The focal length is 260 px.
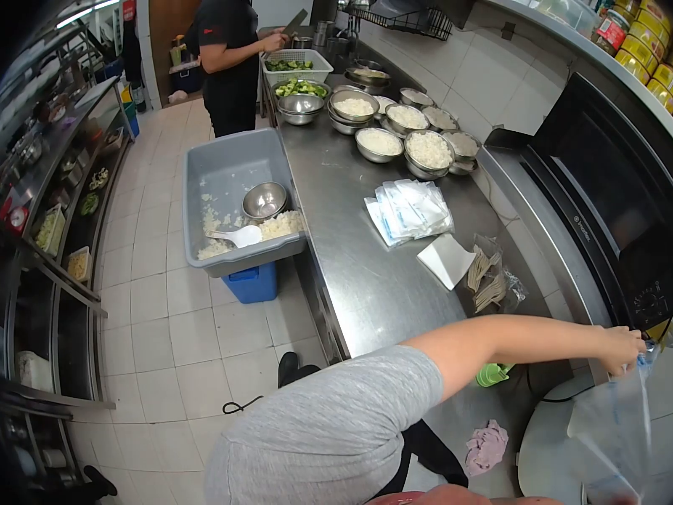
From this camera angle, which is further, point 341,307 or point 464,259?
point 464,259

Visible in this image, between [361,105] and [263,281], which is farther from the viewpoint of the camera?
[263,281]

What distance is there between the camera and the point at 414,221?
0.664m

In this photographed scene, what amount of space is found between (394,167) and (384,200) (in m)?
0.235

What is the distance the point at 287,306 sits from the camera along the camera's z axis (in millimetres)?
1338

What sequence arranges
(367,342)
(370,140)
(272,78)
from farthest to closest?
(272,78) > (370,140) > (367,342)

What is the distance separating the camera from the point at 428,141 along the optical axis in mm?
742

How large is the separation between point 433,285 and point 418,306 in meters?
0.078

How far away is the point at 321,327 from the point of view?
3.908ft

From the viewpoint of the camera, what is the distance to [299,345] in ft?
4.051

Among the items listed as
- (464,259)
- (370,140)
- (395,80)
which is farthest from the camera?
(395,80)

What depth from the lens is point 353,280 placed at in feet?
1.982

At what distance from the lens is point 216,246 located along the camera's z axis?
859mm

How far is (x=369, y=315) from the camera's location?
0.566 metres

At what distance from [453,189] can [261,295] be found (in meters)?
1.006

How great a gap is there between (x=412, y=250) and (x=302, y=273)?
0.753 m

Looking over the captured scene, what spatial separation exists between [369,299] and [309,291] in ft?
2.291

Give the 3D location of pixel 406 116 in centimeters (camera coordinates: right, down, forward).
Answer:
(24.4, -49.4, 82.1)

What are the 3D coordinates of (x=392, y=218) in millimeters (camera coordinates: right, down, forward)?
(148, -90, 668)

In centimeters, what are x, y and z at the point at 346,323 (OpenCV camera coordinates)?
(2.0, 15.4, 55.0)

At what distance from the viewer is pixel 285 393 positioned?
0.503ft

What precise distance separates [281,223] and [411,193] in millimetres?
432
